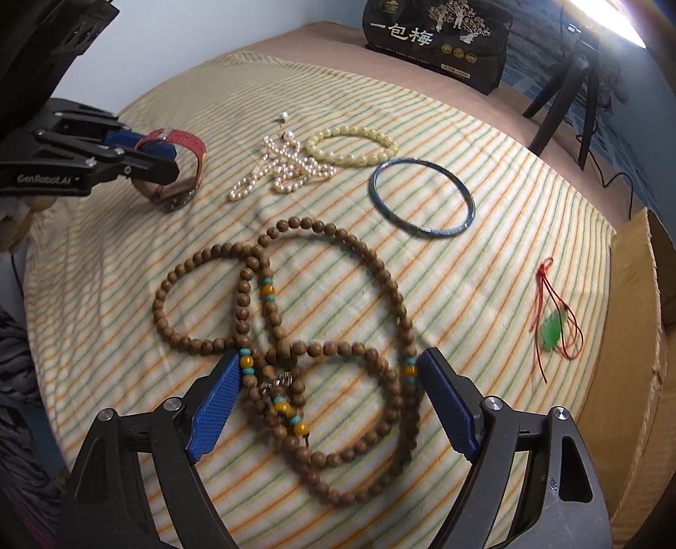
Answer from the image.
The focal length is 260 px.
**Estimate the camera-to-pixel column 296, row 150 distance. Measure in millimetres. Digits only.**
171

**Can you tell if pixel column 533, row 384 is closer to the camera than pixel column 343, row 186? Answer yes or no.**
yes

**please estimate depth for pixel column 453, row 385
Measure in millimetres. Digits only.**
79

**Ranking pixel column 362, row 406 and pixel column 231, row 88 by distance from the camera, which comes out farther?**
pixel column 231, row 88

